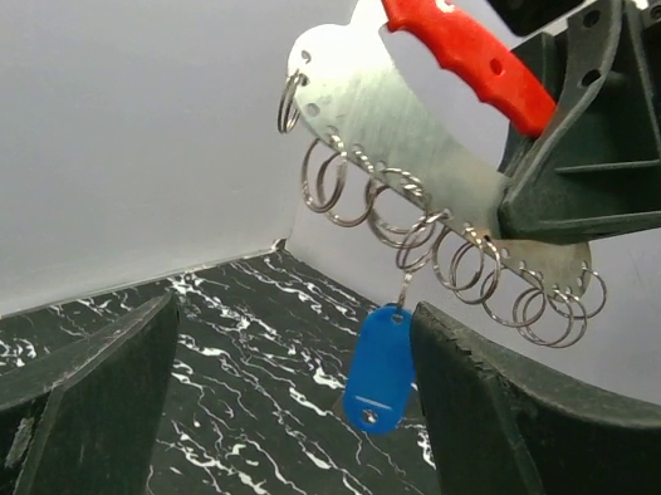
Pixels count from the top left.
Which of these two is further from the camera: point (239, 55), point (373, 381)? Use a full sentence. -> Seen from the camera, of point (239, 55) and point (373, 381) the further one is point (239, 55).
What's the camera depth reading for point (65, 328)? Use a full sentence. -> The distance from the camera to point (65, 328) is 54.6 cm.
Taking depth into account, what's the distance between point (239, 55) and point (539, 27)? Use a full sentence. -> distance from point (239, 55) to point (539, 27) is roughly 52.4 cm
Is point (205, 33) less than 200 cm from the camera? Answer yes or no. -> Yes.
